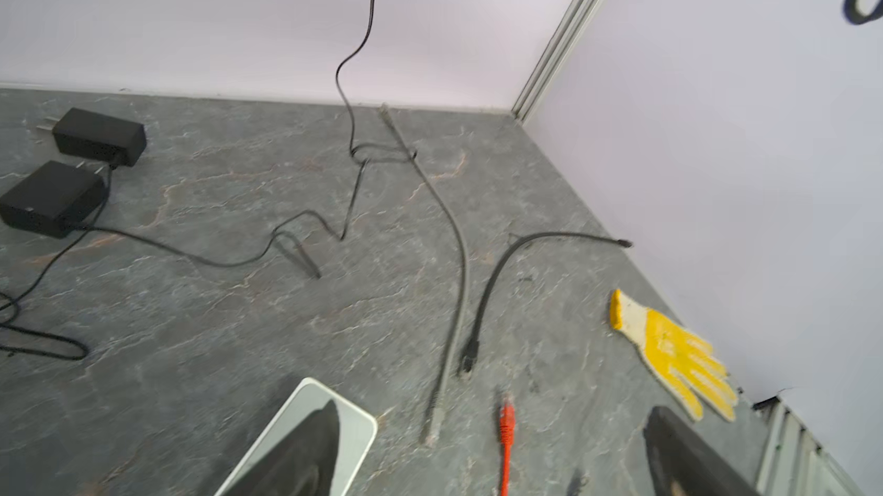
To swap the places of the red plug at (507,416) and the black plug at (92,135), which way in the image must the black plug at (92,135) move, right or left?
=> Right.
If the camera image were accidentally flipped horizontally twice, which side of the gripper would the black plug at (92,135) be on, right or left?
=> Left.
